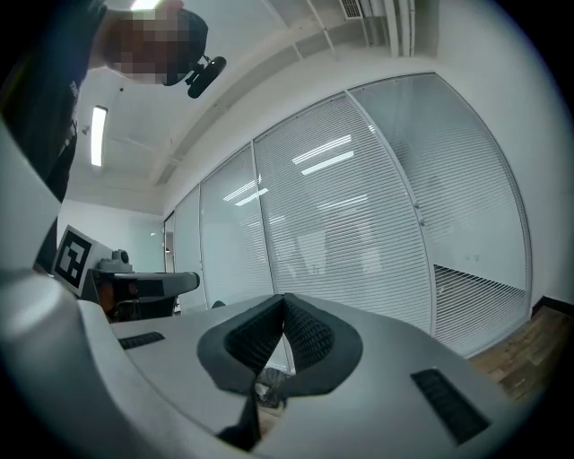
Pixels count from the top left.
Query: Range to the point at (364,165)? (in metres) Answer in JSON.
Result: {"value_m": 0.83}
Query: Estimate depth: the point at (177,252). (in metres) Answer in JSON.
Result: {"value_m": 2.10}
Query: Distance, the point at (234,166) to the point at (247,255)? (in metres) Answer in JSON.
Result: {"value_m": 1.07}
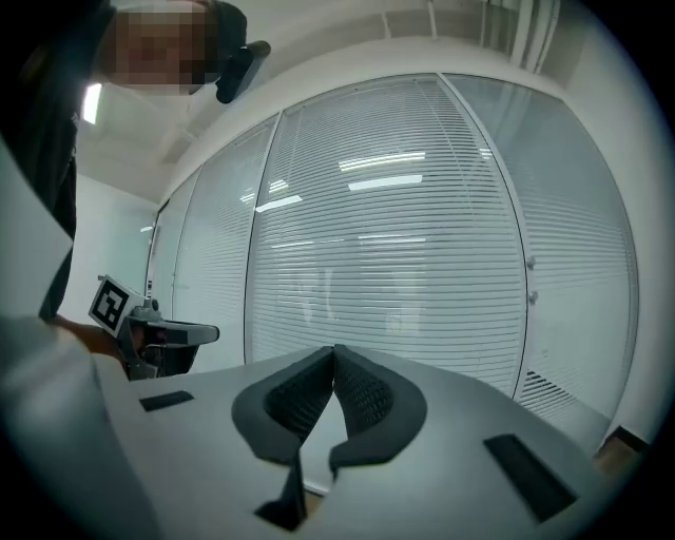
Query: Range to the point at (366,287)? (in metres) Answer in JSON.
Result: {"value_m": 0.50}
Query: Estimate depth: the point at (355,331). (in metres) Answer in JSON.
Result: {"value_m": 0.50}
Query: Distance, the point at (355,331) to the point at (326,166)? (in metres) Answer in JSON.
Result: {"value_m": 0.67}
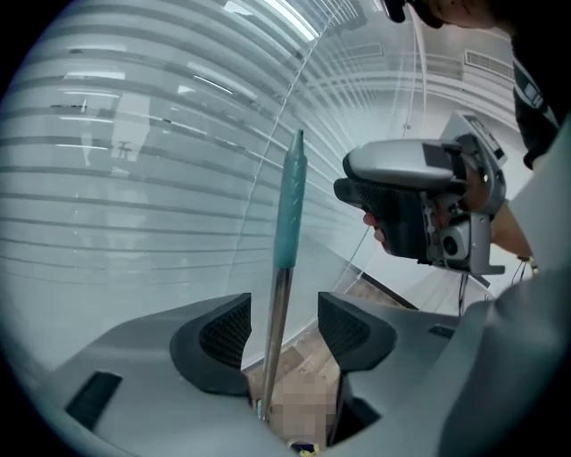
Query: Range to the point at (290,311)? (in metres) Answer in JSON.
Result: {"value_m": 0.43}
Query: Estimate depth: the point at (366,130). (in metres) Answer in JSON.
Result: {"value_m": 0.24}
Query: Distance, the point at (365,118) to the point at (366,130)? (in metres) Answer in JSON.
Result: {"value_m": 0.03}
